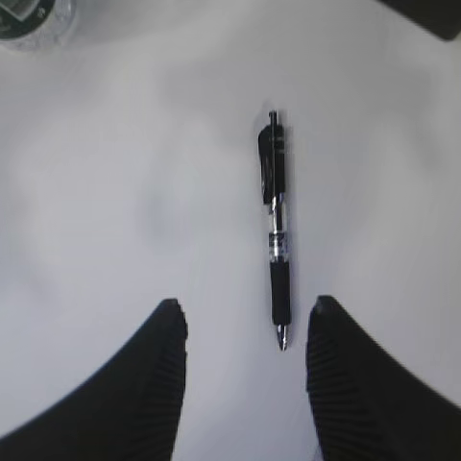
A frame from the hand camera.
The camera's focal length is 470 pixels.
Query: Operator check: the pen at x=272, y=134 left or right of TCP?
[A] right
[B] left
Result: A
Query: What is the forward (approach-axis) distance from the jaw tips to the pen?
[A] 18.0cm
[B] 8.9cm
[C] 4.4cm
Result: A
